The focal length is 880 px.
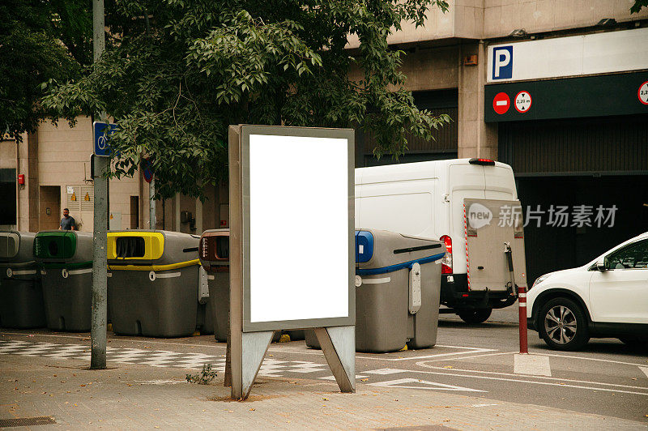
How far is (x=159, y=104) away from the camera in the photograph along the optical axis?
31.1 ft

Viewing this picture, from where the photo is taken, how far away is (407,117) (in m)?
10.1

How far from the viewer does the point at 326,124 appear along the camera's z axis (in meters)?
10.1

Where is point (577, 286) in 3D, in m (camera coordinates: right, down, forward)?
(3.46, 0.97, 11.95)

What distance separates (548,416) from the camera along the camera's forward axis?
23.9 feet

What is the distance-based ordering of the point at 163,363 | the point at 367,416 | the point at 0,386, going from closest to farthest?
the point at 367,416, the point at 0,386, the point at 163,363

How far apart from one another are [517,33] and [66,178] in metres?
20.1

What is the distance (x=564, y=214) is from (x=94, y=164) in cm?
1411

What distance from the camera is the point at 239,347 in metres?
7.68

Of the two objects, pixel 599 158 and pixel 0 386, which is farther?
pixel 599 158

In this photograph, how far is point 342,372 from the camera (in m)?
8.23

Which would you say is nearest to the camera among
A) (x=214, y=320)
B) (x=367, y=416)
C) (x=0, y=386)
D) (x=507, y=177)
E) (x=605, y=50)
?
(x=367, y=416)

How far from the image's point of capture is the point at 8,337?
15008 mm

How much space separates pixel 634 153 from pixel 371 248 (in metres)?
10.2

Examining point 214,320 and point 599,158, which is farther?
point 599,158

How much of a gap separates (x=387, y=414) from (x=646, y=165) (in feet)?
45.7

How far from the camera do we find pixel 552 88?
20203mm

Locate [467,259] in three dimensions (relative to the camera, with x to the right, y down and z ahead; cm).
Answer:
(245, 75, 1493)

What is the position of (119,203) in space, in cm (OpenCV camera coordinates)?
(-751, -43, 3222)

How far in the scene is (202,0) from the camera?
371 inches

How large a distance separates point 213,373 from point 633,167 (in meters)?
13.3

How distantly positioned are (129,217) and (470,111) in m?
15.1

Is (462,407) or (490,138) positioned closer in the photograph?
(462,407)
